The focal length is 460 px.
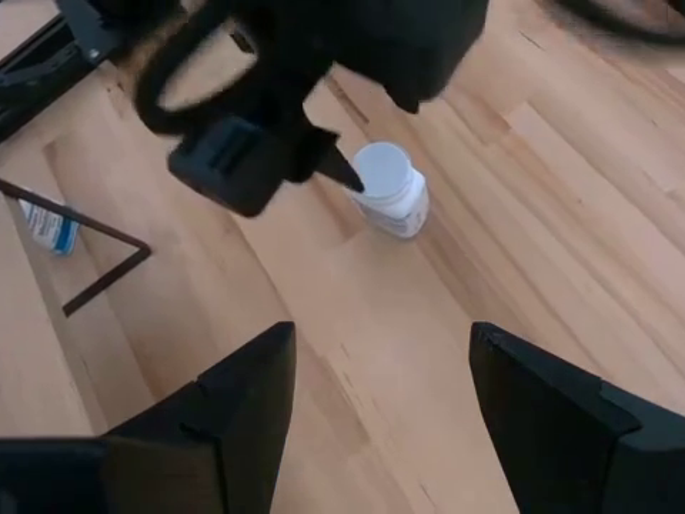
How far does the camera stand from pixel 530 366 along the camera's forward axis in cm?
8.1

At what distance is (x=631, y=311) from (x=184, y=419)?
0.34 m

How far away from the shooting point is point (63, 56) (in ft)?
1.59

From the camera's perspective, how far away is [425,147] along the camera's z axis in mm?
386

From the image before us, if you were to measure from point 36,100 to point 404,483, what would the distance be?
1.724 ft

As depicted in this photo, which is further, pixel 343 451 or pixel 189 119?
pixel 343 451

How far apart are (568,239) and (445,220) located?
0.298ft

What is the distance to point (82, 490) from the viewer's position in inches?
1.41

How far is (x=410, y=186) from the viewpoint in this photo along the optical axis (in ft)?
1.00

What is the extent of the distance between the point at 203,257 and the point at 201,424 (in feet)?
1.21

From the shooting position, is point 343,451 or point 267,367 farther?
point 343,451

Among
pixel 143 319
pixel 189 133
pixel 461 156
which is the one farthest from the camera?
pixel 143 319

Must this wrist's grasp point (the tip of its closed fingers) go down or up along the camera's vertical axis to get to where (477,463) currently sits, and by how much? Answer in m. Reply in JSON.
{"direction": "down", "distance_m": 0.124}

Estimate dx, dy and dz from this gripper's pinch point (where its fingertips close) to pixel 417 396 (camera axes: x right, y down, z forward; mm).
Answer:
(44, 83, 230)

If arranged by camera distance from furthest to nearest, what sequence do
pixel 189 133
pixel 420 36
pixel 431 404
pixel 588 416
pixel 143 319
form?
pixel 143 319, pixel 431 404, pixel 189 133, pixel 420 36, pixel 588 416

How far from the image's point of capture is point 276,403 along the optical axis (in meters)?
0.09

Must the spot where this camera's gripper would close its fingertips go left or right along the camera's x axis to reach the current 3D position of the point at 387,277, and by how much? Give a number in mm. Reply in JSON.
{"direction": "right", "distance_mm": 24}

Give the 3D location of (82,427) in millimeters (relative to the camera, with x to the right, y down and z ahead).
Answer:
(-132, 87, 234)

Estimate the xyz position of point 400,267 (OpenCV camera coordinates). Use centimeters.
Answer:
(4.6, 0.8, 36.6)

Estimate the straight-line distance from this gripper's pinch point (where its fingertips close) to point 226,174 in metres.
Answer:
0.10

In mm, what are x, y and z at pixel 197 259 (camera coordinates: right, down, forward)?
(-129, 2, 413)

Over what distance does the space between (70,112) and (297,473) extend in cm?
43.7

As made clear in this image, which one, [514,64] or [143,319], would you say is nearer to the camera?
[514,64]

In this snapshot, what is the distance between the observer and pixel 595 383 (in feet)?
0.24

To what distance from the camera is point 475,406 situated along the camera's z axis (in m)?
0.33

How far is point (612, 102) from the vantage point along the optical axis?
0.36 m

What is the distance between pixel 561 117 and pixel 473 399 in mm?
229
